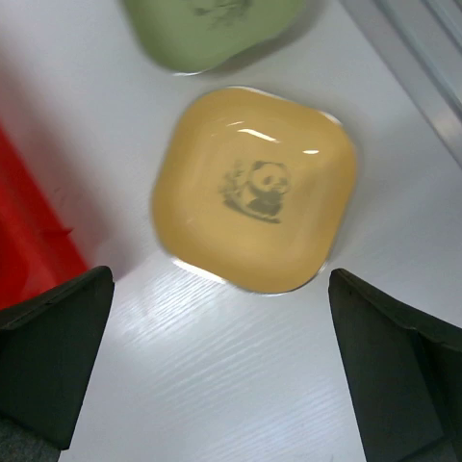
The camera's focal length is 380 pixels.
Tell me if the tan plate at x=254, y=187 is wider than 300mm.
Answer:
nope
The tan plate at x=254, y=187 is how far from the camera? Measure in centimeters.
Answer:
31.7cm
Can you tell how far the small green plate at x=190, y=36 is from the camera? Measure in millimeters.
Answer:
326mm
